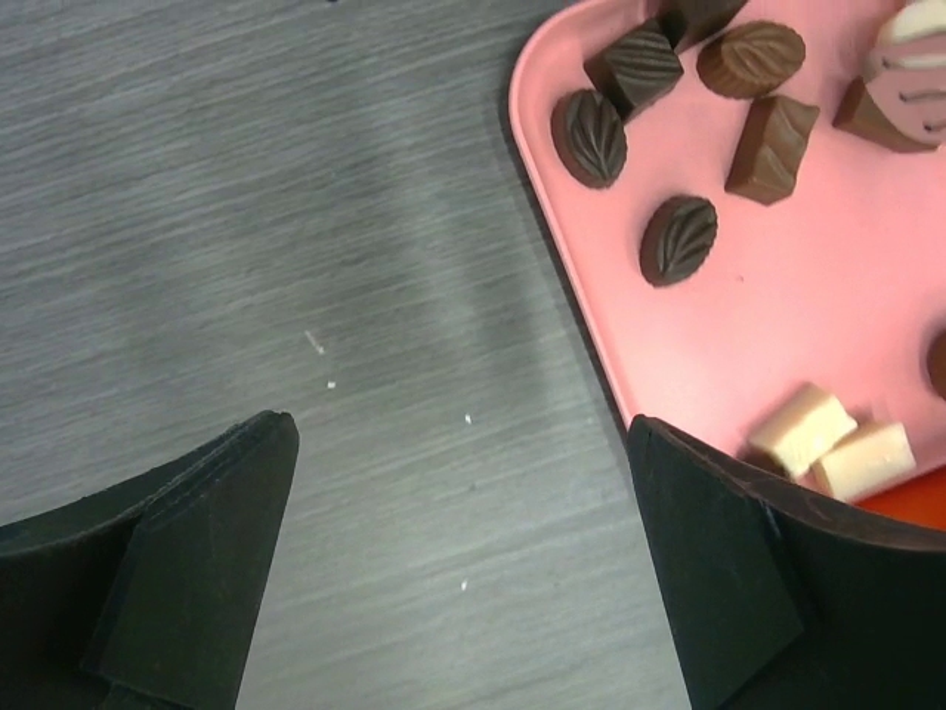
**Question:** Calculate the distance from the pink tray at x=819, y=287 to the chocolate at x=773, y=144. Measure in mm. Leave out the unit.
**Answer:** 63

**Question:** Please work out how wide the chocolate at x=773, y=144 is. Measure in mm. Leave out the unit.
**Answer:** 22

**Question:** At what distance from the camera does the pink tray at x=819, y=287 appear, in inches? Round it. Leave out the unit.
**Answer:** 9

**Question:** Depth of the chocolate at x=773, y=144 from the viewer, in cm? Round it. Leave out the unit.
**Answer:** 21

